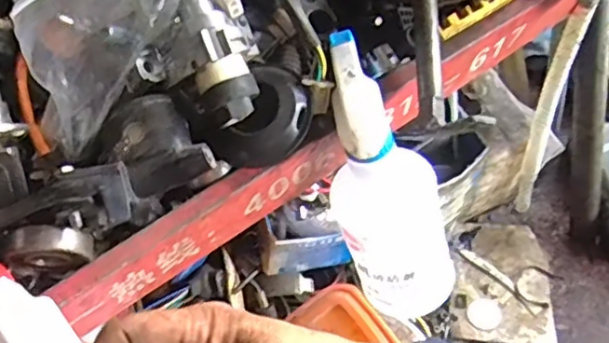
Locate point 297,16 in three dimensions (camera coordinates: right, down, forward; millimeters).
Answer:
(-4, -91, 374)

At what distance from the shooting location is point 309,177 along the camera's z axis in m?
0.43

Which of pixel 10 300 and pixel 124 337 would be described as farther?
pixel 10 300

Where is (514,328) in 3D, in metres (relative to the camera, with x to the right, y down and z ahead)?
(0.253, 0.189, 0.765)

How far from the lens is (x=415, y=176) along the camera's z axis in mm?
433

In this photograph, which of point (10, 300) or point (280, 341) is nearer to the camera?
point (280, 341)

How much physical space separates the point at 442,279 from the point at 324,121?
167 millimetres

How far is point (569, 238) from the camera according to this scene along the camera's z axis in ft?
2.76

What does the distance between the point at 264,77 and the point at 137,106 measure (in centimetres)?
7.7

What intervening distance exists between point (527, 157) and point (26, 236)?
0.56 m

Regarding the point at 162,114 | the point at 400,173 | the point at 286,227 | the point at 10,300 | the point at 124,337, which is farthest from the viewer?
the point at 286,227

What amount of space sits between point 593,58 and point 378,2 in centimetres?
32.7

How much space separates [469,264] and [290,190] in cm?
46.0

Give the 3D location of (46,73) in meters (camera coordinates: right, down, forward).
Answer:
(-0.136, -0.052, 0.334)

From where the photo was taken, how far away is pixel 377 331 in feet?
1.83

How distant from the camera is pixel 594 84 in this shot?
68.5 centimetres

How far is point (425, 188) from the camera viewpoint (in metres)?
0.44

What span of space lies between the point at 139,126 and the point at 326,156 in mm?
131

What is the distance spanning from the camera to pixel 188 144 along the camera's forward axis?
0.36 m

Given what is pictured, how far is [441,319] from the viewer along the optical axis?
0.78 metres

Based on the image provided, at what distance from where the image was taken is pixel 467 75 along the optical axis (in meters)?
0.47

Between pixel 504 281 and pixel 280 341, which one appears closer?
pixel 280 341

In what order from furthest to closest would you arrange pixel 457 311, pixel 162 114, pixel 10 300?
pixel 457 311 > pixel 162 114 > pixel 10 300
